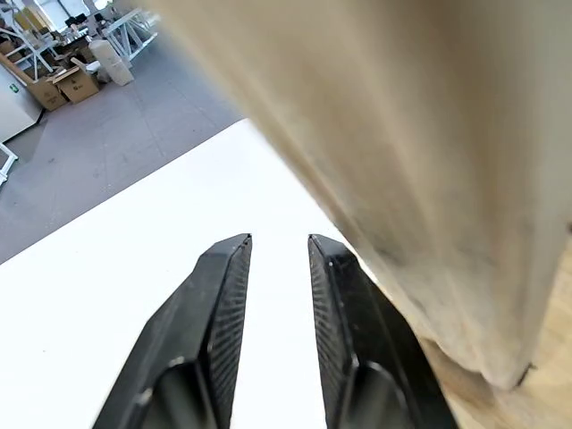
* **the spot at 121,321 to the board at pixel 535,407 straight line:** 11 inches
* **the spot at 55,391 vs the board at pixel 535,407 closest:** The board at pixel 535,407
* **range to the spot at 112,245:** 12 inches
